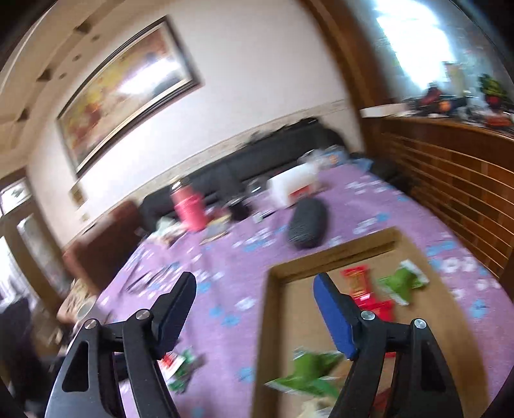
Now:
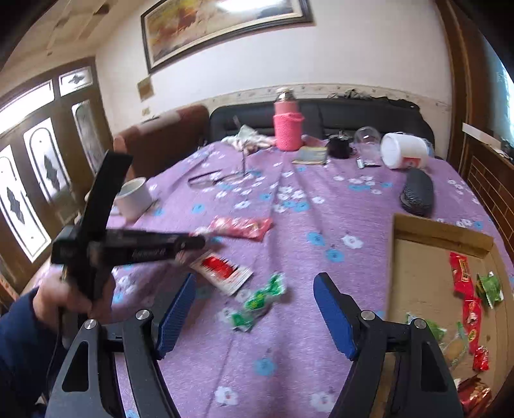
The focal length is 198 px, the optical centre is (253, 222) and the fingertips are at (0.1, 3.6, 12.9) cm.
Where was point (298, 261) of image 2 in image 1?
[206, 333]
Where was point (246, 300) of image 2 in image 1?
[178, 371]
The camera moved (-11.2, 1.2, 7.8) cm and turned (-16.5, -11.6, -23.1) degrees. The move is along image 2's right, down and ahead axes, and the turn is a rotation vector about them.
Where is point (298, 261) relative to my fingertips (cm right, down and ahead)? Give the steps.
Same point in image 1: (206, 333)
Lens distortion: too large to triangulate
Depth by eye ≈ 22.4 cm
Right of the camera ≈ 5.2 cm
Down from the camera ≈ 4.6 cm
Offset = (right, down, depth) − fingertips = (5.2, 4.6, 22.4) − (0.1, 3.6, 12.9) = (5.1, 1.0, 9.5) cm
Between the fingers? no
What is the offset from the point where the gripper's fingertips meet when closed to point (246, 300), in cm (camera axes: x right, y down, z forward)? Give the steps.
Same point in image 1: (178, 371)
Lens distortion: too large to triangulate
Depth by eye ≈ 19.4 cm
Right of the camera ≈ -0.7 cm
Down from the camera ≈ 8.2 cm
Offset = (right, down, depth) − fingertips = (-0.7, 8.2, 19.4) − (0.1, 3.6, 12.9) = (-0.8, 4.6, 6.5) cm
Between the fingers? no
